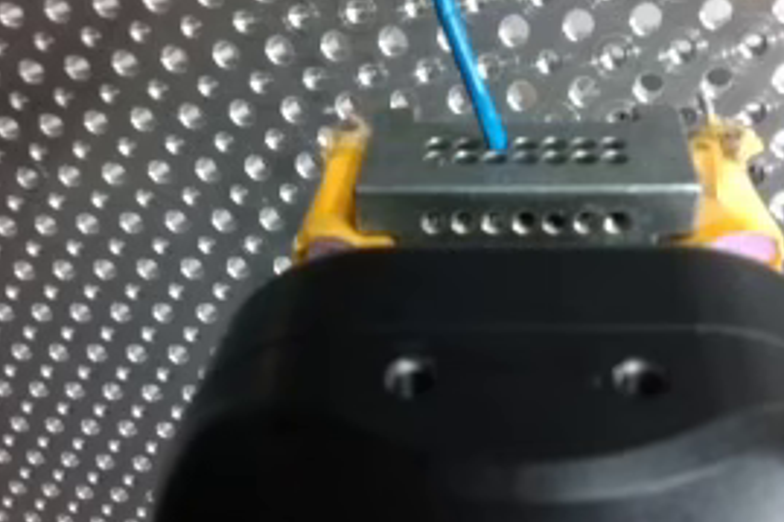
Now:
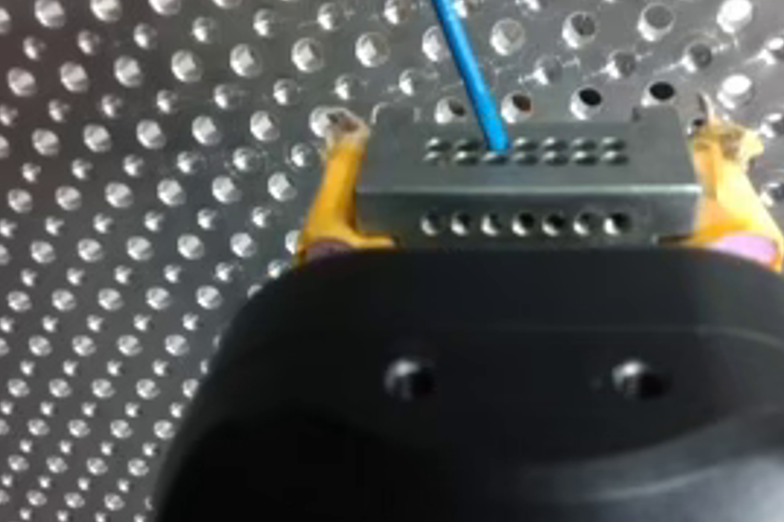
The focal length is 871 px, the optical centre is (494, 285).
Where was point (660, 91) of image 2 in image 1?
hidden
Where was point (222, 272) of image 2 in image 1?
hidden
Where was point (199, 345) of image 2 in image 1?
hidden
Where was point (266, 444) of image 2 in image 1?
on the gripper
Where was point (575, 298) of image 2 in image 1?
on the gripper
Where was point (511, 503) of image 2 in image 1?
on the gripper
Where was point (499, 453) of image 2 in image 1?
on the gripper
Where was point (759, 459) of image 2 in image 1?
on the gripper
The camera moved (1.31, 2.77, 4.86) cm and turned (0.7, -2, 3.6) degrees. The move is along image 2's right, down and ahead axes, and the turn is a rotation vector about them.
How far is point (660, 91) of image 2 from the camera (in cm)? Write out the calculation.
Match in image 1: hidden, so can't triangulate
Estimated depth ≈ 24.1 cm
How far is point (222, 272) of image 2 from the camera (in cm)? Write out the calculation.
Match in image 1: hidden, so can't triangulate
Estimated depth ≈ 30.8 cm
